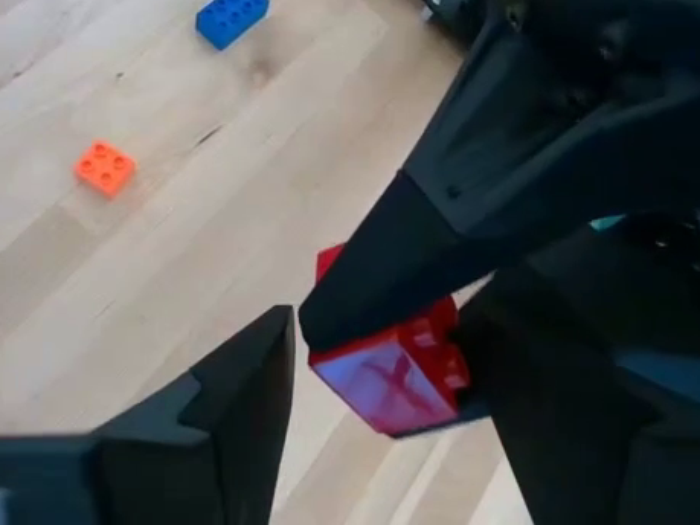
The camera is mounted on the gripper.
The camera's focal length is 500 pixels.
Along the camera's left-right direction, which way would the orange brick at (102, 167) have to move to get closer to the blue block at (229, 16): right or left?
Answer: right
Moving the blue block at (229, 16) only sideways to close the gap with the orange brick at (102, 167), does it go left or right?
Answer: left
